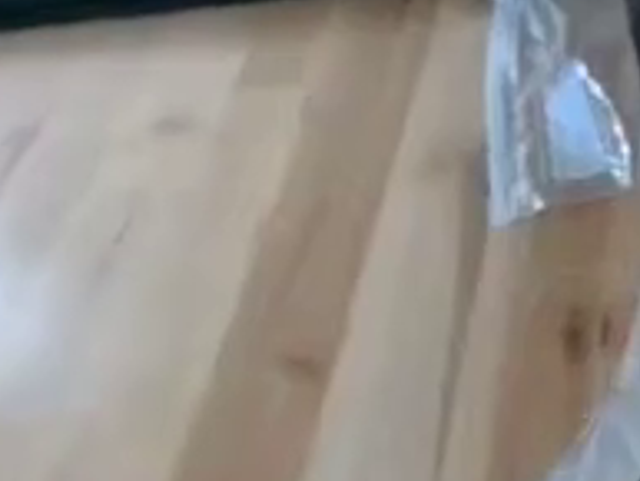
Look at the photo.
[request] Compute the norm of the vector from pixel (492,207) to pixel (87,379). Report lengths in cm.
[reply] about 15.2 cm
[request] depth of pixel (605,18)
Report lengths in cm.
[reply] about 42.8 cm
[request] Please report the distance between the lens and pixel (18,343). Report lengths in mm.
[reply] about 424 mm
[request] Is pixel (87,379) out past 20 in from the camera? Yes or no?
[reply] no
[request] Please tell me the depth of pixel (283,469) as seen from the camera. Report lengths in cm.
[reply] about 33.7 cm
